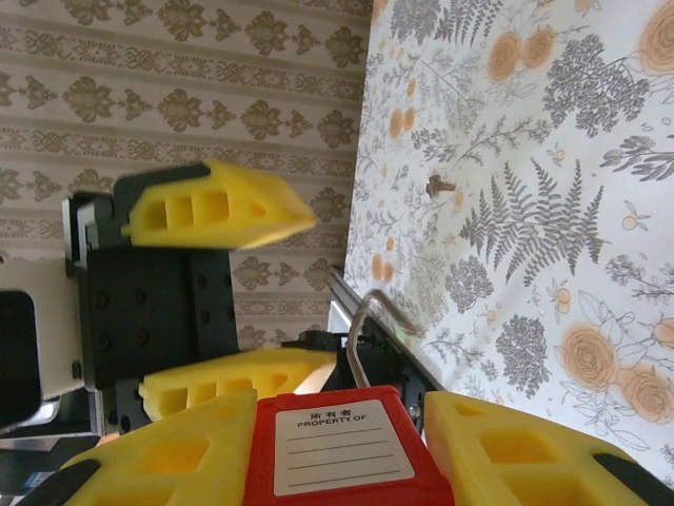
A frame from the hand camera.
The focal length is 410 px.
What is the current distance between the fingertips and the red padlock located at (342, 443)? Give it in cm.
My estimate: 0.8 cm.
